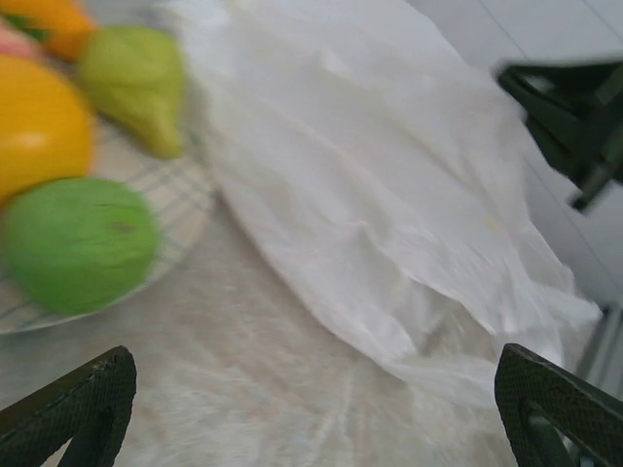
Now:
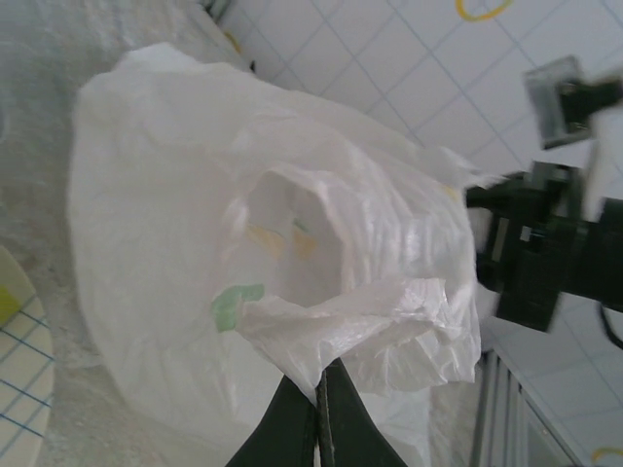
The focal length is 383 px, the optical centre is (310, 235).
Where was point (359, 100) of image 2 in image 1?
[477, 38]
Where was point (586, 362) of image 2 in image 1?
out of view
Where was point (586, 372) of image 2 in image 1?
out of view
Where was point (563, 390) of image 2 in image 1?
out of view
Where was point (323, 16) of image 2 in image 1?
out of view
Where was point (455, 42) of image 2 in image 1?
out of view
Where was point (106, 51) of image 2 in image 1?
out of view
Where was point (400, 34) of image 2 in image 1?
out of view
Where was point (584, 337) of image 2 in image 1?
out of view
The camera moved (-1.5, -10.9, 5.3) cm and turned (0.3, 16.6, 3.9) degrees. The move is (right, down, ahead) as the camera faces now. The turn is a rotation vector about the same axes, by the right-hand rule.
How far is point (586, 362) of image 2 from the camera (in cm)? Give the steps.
Match in image 1: out of view, so can't triangulate
Depth ≈ 57.7 cm
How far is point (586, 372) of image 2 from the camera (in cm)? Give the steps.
Match in image 1: out of view, so can't triangulate
Depth ≈ 58.2 cm
